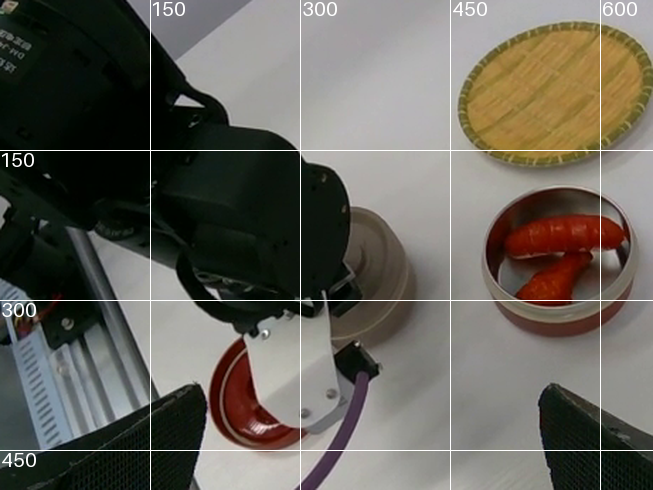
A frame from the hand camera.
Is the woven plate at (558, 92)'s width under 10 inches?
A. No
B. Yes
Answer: B
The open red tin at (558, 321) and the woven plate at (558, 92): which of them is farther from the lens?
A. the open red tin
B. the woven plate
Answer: B
